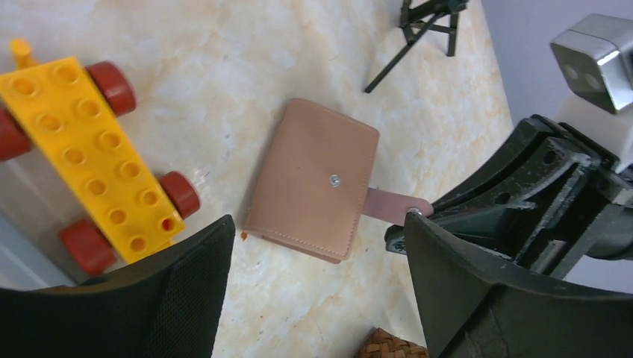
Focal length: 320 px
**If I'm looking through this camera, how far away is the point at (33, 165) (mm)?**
153 mm

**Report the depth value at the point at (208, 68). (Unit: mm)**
213 mm

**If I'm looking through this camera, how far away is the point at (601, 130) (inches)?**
6.9 in

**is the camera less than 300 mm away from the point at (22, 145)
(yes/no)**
yes

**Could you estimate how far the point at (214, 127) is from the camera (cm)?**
21.4 cm

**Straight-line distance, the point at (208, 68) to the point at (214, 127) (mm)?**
39 mm

